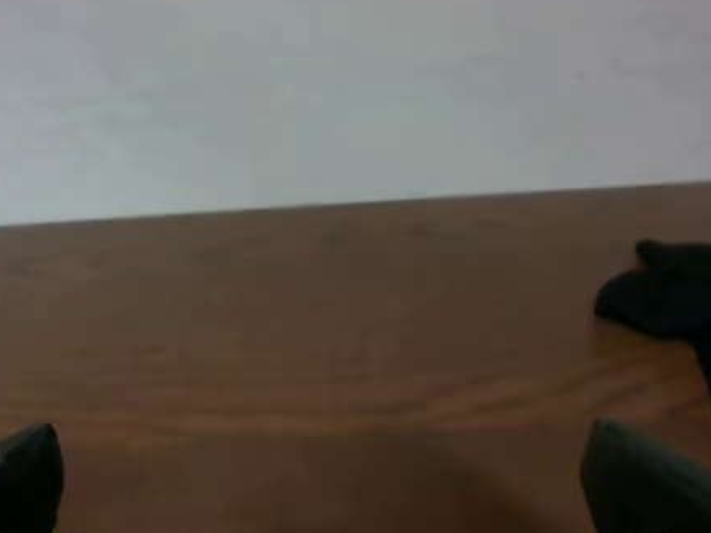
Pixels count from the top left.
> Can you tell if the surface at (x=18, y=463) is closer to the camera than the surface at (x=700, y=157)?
yes
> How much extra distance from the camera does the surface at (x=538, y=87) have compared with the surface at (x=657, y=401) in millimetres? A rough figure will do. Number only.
205
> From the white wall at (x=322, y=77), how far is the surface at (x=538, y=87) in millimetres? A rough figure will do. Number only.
216
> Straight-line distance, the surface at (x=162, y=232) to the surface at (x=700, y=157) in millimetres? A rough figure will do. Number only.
585
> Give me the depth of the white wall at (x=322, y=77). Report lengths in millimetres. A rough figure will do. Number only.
529
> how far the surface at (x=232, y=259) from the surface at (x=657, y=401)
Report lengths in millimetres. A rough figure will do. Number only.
366
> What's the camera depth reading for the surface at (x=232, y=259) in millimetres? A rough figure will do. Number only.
515
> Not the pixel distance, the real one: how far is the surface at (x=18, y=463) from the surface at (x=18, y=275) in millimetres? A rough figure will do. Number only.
504
